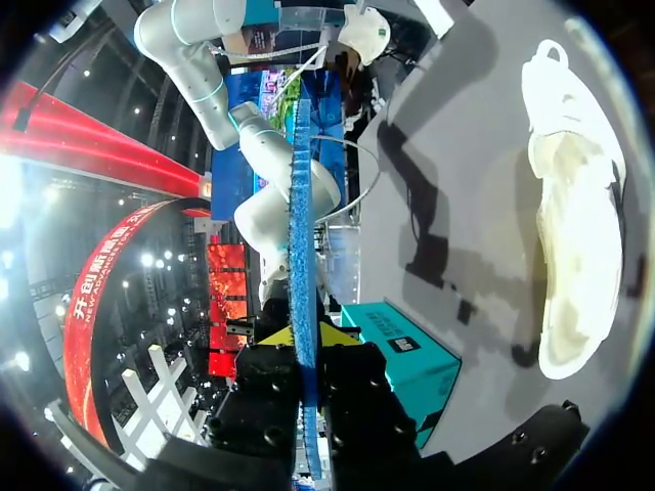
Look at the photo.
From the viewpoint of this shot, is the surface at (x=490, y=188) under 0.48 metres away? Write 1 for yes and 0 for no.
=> 1
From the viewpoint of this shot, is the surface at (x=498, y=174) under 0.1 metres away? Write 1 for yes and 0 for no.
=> 0
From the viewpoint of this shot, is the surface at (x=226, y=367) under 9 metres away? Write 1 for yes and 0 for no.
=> 1
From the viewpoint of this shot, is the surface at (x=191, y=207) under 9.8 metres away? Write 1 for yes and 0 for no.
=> 1
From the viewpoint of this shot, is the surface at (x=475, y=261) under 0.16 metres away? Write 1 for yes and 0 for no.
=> 0
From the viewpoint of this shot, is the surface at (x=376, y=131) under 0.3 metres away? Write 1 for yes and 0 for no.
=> 0
